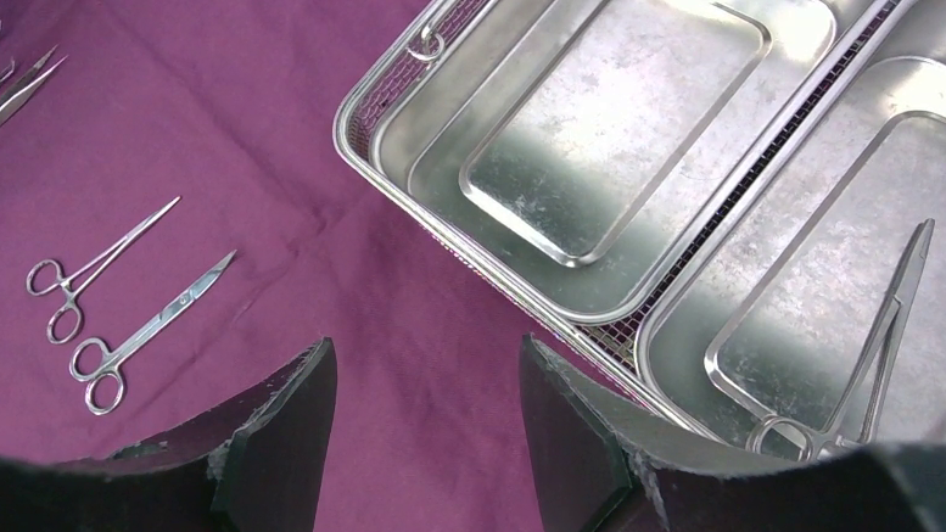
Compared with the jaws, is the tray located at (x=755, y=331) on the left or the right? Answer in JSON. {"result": "right"}
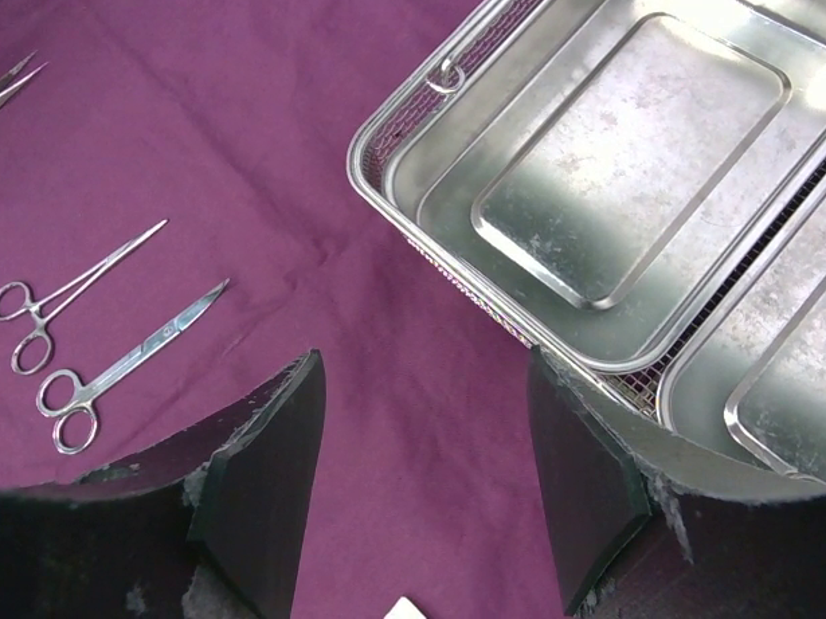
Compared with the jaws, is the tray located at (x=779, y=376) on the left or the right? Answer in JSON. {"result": "right"}
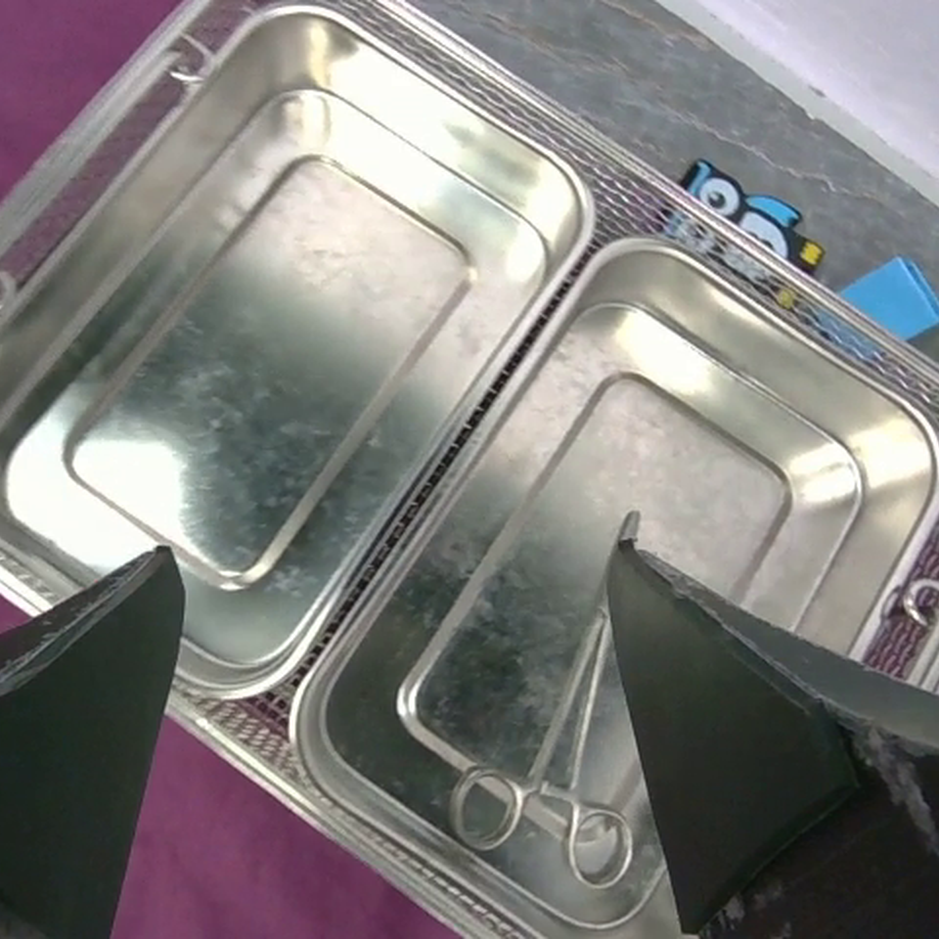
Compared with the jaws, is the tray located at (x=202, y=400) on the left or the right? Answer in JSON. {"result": "left"}
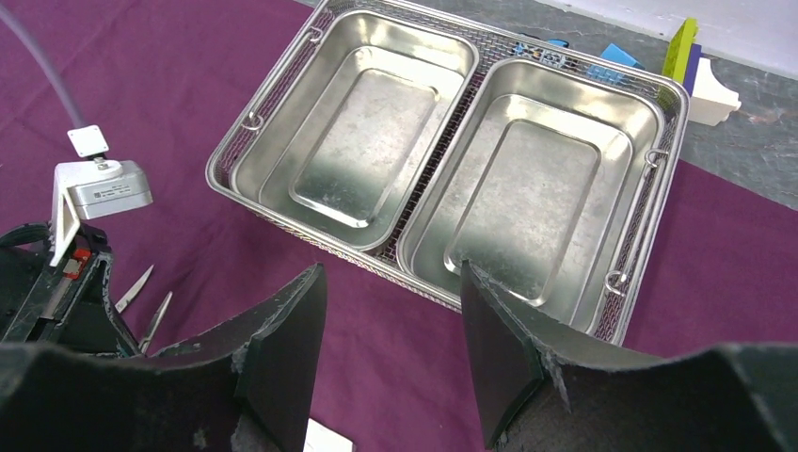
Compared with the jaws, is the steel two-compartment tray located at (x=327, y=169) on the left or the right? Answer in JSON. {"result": "left"}
